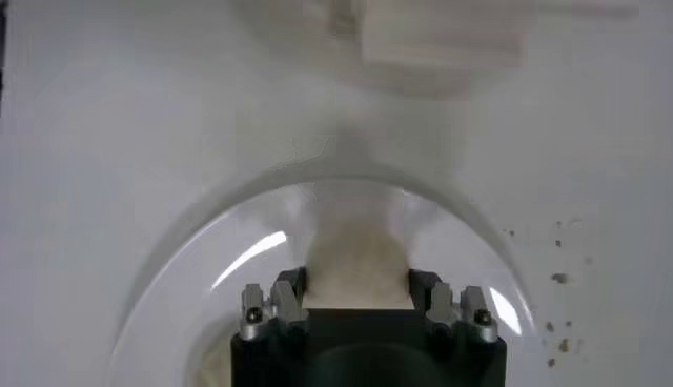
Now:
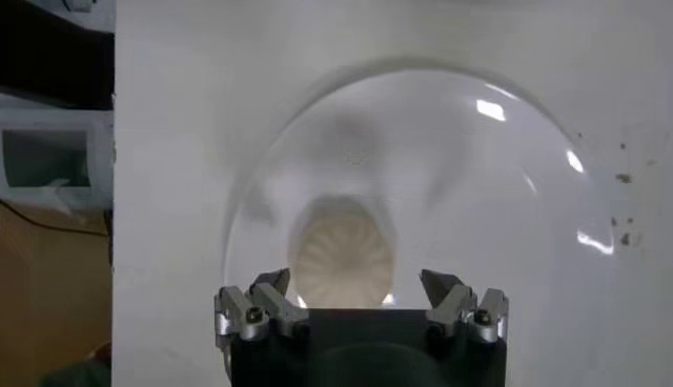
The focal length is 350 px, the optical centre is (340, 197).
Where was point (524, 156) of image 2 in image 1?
[450, 261]
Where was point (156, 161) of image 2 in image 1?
[37, 276]
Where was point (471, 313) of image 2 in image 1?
on the gripper
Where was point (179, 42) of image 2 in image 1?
[71, 143]
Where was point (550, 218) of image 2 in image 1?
hidden
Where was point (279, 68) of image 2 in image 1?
[182, 170]
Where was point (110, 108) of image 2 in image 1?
hidden
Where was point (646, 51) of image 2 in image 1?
[577, 143]
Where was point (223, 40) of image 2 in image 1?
[121, 140]
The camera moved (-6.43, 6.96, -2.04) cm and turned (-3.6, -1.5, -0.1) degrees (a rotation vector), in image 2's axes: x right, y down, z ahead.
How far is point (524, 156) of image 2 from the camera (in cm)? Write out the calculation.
Match in image 1: (450, 261)
Lens distortion: small
Without the rotation = (450, 261) rotated by (3.6, 1.5, 0.1) degrees = (459, 239)
Shift in y = 239 - 156 = 83 px
Pixels from centre = 239 - 197 = 42 px
Depth = (focal length * move down - pixels from centre * move ahead) / shift = (350 * 6.96 - 42 * (-2.04)) / 83 = (2436 - (-85.68)) / 83 = 2521.68 / 83 = 30.4 cm
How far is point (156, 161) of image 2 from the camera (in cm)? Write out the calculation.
Match in image 1: (37, 276)
Lens distortion: small
Without the rotation = (37, 276) rotated by (3.6, 1.5, 0.1) degrees = (56, 251)
Shift in x = 56 - 156 = -100 px
Pixels from centre = 56 - 340 = -284 px
Depth = (focal length * move right - pixels from centre * move ahead) / shift = (350 * (-6.43) - (-284) * (-2.04)) / (-100) = (-2250.5 - 579.36) / (-100) = -2829.86 / (-100) = 28.3 cm
